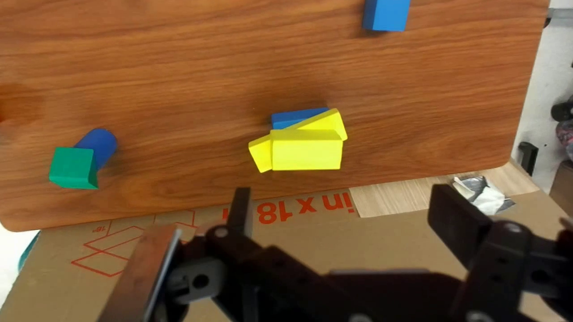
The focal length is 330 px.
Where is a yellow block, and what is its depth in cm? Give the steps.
Location: (307, 149)
Endpoints: (271, 149), (341, 149)
Size in pixels = 341 - 271 = 70 px
Actual size ≈ 6.0 cm
Distance = focal length × actual size / size in pixels = 330 × 6.0 / 70 = 28.3 cm
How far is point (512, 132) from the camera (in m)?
0.37
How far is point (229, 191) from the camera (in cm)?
37.8
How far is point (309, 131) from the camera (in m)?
0.30
